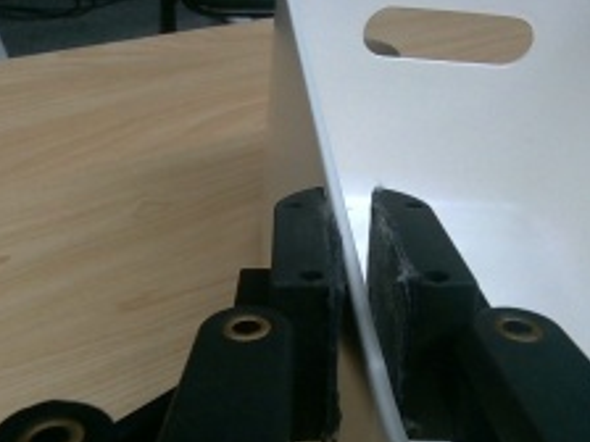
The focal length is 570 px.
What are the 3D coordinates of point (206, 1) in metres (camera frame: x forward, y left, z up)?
(0.992, 0.154, 0.382)

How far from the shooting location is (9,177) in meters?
0.313

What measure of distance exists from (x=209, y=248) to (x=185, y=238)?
0.048ft

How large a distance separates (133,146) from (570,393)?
0.320 meters

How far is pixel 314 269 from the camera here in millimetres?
82

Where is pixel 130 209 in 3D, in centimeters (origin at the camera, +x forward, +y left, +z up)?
(30.5, 8.8, 0.6)

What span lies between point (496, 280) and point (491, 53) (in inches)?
11.91

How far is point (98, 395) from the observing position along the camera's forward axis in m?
0.223

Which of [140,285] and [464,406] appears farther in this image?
[140,285]

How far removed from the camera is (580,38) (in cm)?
26.7

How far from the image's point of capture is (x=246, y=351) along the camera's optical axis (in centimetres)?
6.8

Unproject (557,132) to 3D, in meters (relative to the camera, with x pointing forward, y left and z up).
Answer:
(0.288, -0.132, 0.045)

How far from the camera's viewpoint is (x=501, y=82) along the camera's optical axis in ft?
0.915

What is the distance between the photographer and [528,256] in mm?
290

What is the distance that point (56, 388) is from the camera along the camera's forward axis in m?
0.224

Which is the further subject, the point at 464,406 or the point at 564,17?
the point at 564,17

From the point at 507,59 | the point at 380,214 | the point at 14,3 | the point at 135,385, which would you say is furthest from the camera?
the point at 14,3

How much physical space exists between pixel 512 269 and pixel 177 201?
17.8 centimetres

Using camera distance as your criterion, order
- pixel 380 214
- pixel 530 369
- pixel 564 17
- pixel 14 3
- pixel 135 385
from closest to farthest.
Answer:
pixel 530 369
pixel 380 214
pixel 135 385
pixel 564 17
pixel 14 3

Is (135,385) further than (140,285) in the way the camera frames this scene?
No

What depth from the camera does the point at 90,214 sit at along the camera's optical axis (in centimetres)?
29.8

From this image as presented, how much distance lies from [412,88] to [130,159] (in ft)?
0.550

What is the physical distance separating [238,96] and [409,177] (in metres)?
0.157
